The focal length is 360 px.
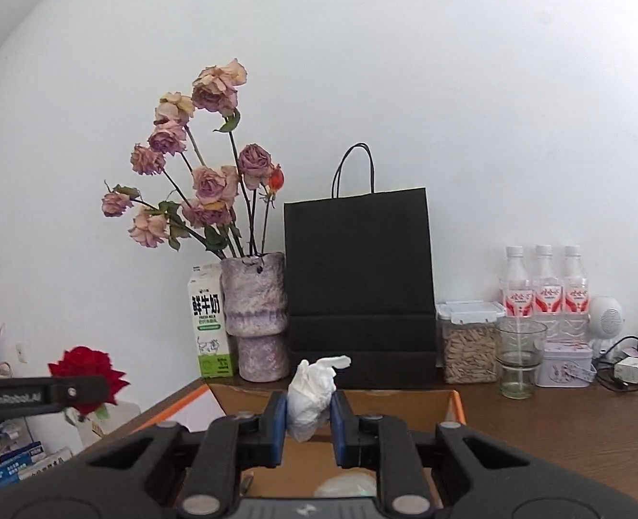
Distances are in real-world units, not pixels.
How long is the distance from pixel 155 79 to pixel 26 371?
52.00 inches

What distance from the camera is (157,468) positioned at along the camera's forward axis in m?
0.06

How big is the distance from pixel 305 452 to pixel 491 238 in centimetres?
49.7

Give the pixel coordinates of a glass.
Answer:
[519,358]

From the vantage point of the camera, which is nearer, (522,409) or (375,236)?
(522,409)

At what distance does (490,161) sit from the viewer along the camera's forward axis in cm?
61.2

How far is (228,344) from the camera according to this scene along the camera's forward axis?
0.70 m

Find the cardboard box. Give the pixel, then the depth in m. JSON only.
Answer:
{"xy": [394, 398], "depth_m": 0.388}

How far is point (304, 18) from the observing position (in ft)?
2.31

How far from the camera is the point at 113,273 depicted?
0.90m

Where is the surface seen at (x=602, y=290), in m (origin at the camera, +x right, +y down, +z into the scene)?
(0.564, 0.035, 0.546)

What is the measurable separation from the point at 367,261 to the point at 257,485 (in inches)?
15.05

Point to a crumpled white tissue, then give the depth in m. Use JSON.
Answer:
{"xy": [313, 396], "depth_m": 0.116}

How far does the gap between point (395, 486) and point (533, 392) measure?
0.55 metres

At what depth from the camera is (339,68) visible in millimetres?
689

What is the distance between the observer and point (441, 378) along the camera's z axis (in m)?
0.57

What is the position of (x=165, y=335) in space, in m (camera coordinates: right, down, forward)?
(-0.397, 0.186, 0.850)

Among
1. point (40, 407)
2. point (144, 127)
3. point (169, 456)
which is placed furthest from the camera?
point (144, 127)

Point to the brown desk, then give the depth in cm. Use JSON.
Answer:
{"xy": [571, 439], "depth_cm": 31.8}

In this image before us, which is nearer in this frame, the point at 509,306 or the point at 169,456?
the point at 169,456

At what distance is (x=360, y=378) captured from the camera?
0.59 m
